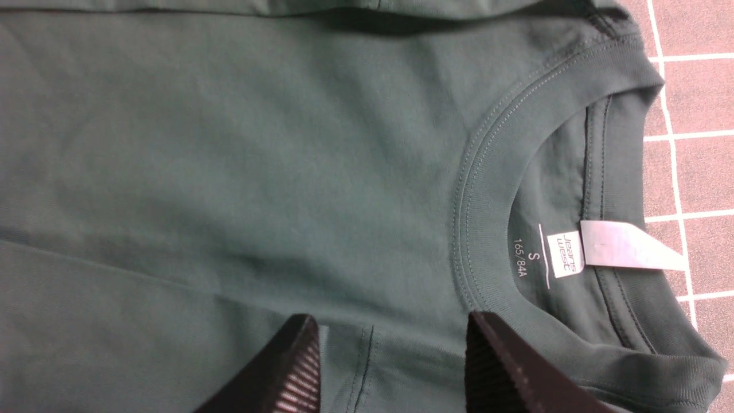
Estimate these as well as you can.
camera to point (603, 73) distance pls
Give it in cm.
Answer: It's roughly 26.0 centimeters from the lens.
Range to point (559, 271), in cm?
Answer: I'd say 24.8 centimeters.
What's the z-distance of point (547, 180) from the camera, in cm?
Answer: About 25.5 centimeters.
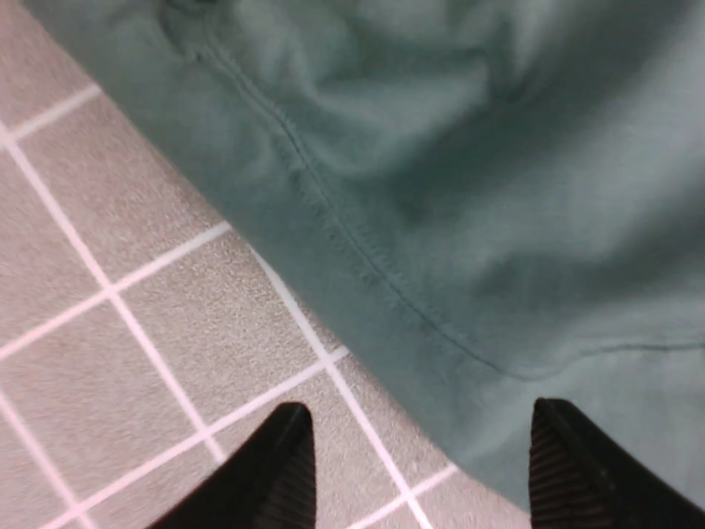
camera to point (699, 102) distance pls
Give it in cm.
Answer: It's roughly 19.7 centimeters from the lens.
Range to point (443, 305), in cm?
Answer: I'd say 19.8 centimeters.
What's the z-distance of point (84, 428) from the camera, in cm?
Answer: About 20.7 centimeters.
